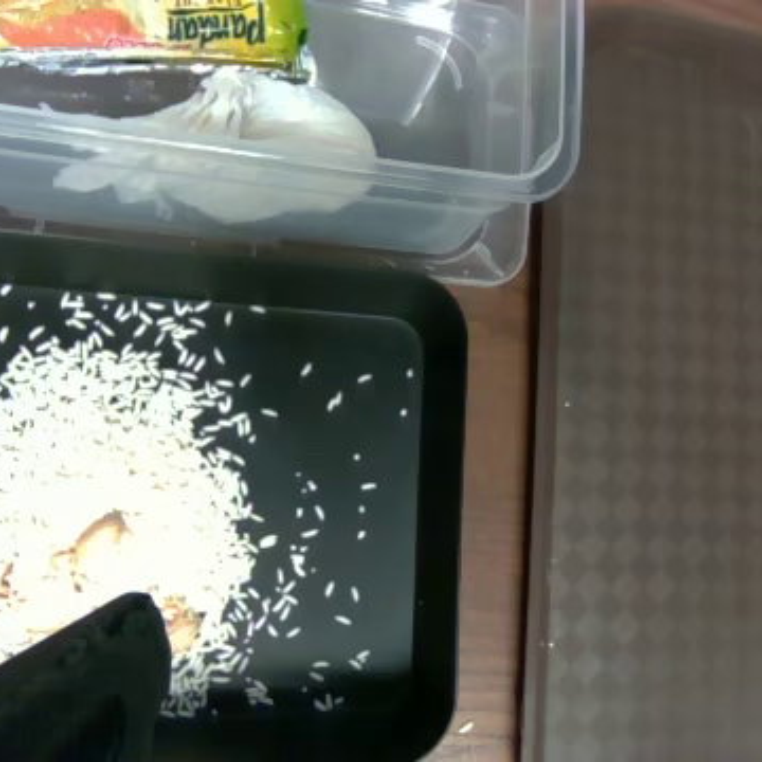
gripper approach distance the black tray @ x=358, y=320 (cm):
21
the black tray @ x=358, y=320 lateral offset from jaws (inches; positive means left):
2
